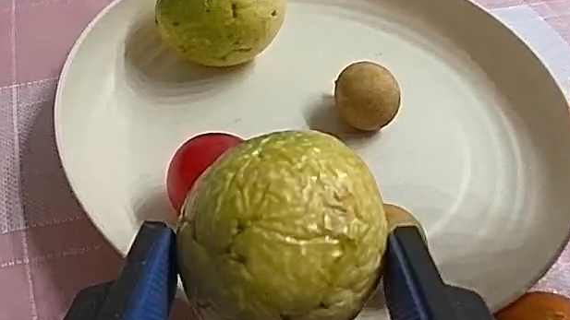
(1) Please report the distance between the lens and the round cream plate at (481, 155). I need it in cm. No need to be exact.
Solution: 22 cm
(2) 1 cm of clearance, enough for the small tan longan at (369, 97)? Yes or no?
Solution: no
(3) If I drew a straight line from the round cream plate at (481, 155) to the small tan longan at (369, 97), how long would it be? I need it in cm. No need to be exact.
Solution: 5 cm
